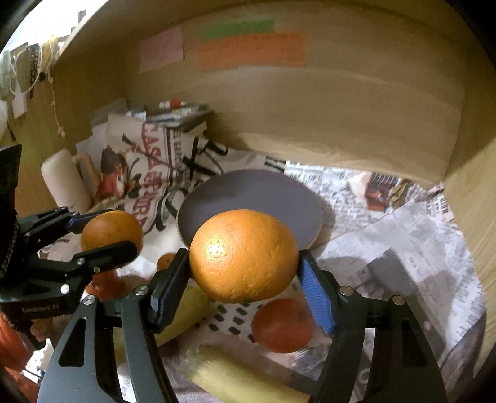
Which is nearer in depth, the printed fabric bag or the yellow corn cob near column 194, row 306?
The yellow corn cob.
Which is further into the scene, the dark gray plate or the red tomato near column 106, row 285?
The dark gray plate.
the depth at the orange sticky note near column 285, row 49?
229 mm.
